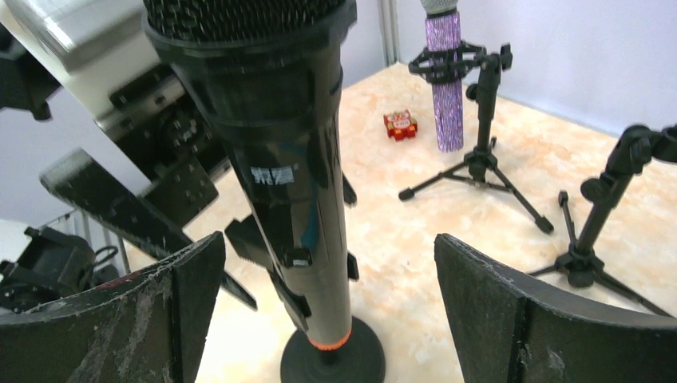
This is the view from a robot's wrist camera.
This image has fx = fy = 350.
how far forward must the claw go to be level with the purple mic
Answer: 33.7 cm
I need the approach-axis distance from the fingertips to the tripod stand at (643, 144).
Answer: 9.9 cm
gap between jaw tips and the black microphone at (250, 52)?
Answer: 9.5 cm
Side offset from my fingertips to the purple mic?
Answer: right: 12.9 cm
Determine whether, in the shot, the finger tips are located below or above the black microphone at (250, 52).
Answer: below
